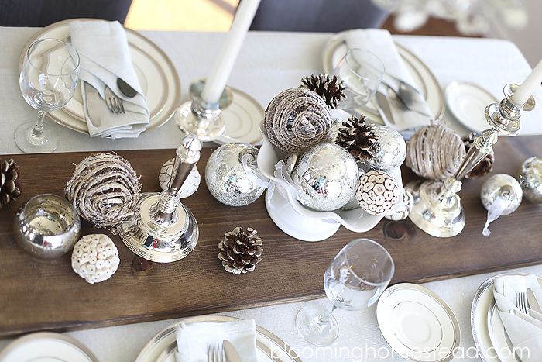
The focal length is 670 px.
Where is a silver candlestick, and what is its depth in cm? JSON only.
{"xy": [166, 208], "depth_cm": 90.3}
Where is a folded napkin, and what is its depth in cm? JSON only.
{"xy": [105, 71], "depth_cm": 103.2}
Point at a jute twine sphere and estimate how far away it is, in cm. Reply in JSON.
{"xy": [104, 190], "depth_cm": 86.5}
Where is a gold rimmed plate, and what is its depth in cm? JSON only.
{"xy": [145, 70], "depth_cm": 112.6}
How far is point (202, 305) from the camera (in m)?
0.904
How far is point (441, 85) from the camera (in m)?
1.348
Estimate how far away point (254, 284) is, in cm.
94.7
